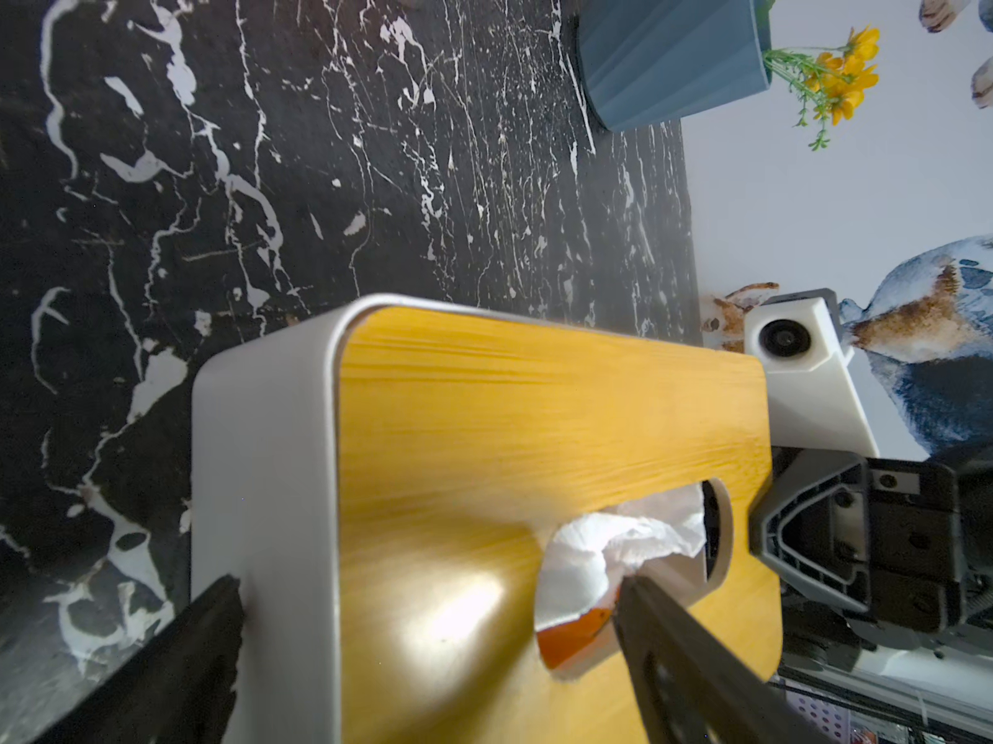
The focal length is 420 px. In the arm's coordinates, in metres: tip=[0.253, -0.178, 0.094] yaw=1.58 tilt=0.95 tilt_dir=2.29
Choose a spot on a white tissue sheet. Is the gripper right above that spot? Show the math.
White tissue sheet: at (597, 551)
Going straight down, the gripper lands at: (437, 598)
Error right in the picture: about 0.045 m
Error up in the picture: about 0.004 m
Picture right, in the arm's axes = (cos(yaw), sin(yaw)) = (cos(1.58), sin(1.58)) = (-0.009, 1.000)
Picture up, in the arm's axes = (-sin(yaw), cos(yaw)) = (-1.000, -0.009)
Move = error right * picture right + error up * picture up = 0.045 * (-0.009, 1.000) + 0.004 * (-1.000, -0.009) = (-0.004, 0.045) m
New position = tip + move = (0.253, -0.178) + (-0.004, 0.045) = (0.249, -0.133) m
Length of the move = sqrt((-0.004)^2 + 0.045^2) = 0.045 m
Lined up (within 0.02 m)? 0.045 >= 0.02, so no
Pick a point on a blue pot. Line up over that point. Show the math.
Blue pot: at (671, 60)
Going straight down, the gripper lands at: (437, 598)
Error right in the picture: about 0.261 m
Error up in the picture: about 0.284 m
Picture right, in the arm's axes = (cos(yaw), sin(yaw)) = (cos(1.58), sin(1.58)) = (-0.009, 1.000)
Picture up, in the arm's axes = (-sin(yaw), cos(yaw)) = (-1.000, -0.009)
Move = error right * picture right + error up * picture up = 0.261 * (-0.009, 1.000) + 0.284 * (-1.000, -0.009) = (-0.286, 0.258) m
New position = tip + move = (0.253, -0.178) + (-0.286, 0.258) = (-0.033, 0.080) m
Length of the move = sqrt((-0.286)^2 + 0.258^2) = 0.385 m
Lined up before the move (within 0.02 m)? 0.385 >= 0.02, so no
